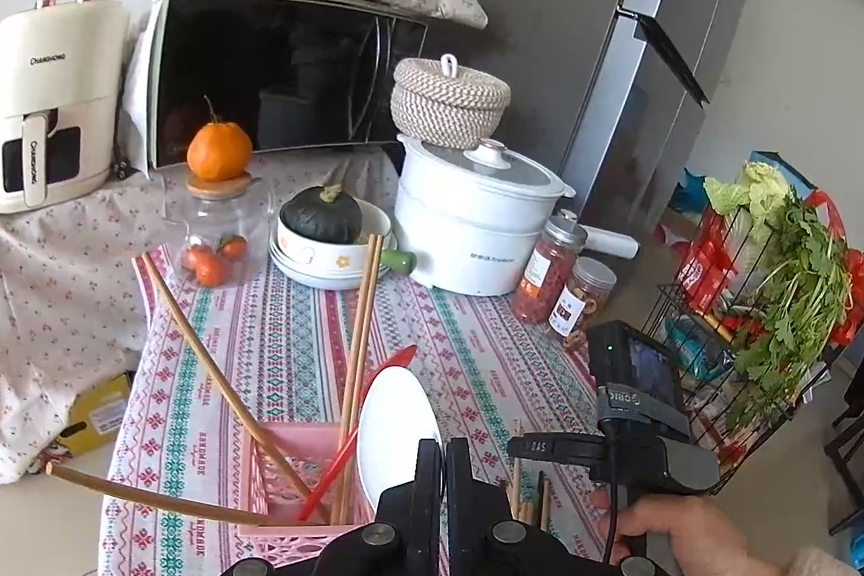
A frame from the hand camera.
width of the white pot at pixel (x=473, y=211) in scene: 0.20 metres
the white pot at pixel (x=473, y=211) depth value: 0.49 metres
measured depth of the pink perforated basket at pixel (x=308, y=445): 0.25 metres
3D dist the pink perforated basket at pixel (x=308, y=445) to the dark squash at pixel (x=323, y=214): 0.32 metres
